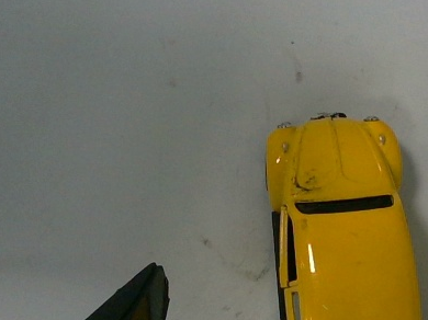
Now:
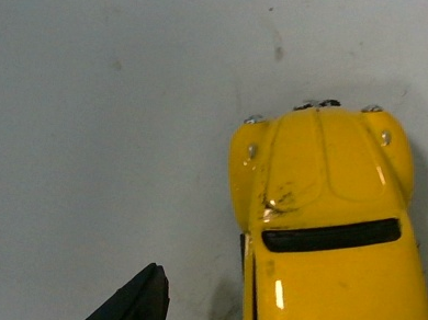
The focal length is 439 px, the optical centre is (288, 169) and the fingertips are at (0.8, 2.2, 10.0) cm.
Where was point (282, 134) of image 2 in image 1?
[307, 135]
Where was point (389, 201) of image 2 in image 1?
[384, 182]
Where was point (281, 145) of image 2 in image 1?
[306, 143]
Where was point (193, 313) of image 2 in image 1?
[235, 272]
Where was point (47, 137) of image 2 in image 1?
[118, 139]
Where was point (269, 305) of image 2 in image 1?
[303, 249]
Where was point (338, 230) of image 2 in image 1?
[349, 202]
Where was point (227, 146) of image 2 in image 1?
[262, 145]
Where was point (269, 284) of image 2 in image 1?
[303, 235]
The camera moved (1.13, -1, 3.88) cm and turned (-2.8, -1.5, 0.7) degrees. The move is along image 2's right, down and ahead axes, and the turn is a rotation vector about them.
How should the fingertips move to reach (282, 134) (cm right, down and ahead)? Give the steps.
Match in image 1: (307, 135)
Lens distortion: small
With the camera's turn undone = (307, 135) rotated by (2.8, 1.5, -0.7) degrees = (318, 113)
Disparity in x = 318 − 282 = 36 px
Pixels from centre = 318 − 288 = 30 px
Depth = (focal length × move right − pixels from centre × move ahead) ÷ disparity = (439 × 1.13 − 30 × 3.88) ÷ 36 = (496.07 − 116.4) ÷ 36 = 379.67 ÷ 36 = 10.5 cm
Right of the camera = (x − centre x) × depth ÷ focal length = (282 − 288) × 10.5 ÷ 439 = -0.1 cm
Down from the camera = (y − centre y) × depth ÷ focal length = (134 − 169) × 10.5 ÷ 439 = -0.8 cm
From the fingertips = (right, down, depth) − fingertips = (-0.1, -0.8, 10.5) − (0.8, 2.2, 10.0) = (-0.9, -3.0, 0.5) cm
Between the fingers? no
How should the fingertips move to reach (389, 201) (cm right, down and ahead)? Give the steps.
Match in image 1: (384, 182)
Lens distortion: small
With the camera's turn undone = (384, 182) rotated by (2.8, 1.5, -0.7) degrees = (396, 159)
Disparity in y = 159 − 201 = -42 px
Pixels from centre = 159 − 169 = -10 px
Depth = (focal length × move down − pixels from centre × move ahead) ÷ disparity = (439 × (-1) − (-10) × 3.88) ÷ (-42) = (-439 − (-38.8)) ÷ (-42) = -400.2 ÷ (-42) = 9.5 cm
Right of the camera = (x − centre x) × depth ÷ focal length = (389 − 288) × 9.5 ÷ 439 = 2.2 cm
Down from the camera = (y − centre y) × depth ÷ focal length = (201 − 169) × 9.5 ÷ 439 = 0.7 cm
From the fingertips = (right, down, depth) − fingertips = (2.2, 0.7, 9.5) − (0.8, 2.2, 10.0) = (1.4, -1.5, -0.5) cm
Between the fingers? maybe
